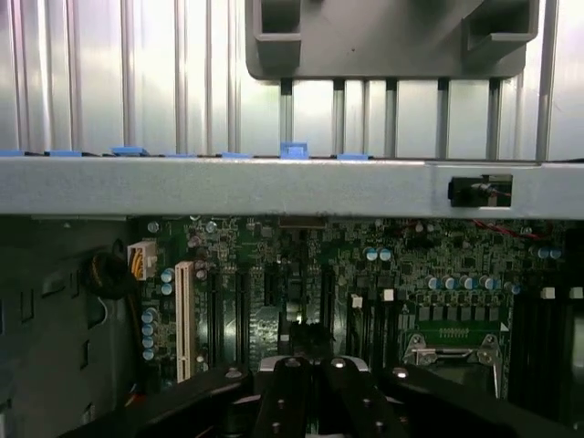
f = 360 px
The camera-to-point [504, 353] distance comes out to 27 cm.
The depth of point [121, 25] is 26 cm.
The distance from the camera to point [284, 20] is 24 cm.
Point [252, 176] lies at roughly 11 cm from the camera.
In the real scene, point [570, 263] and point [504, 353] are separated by 8 cm, point to point.
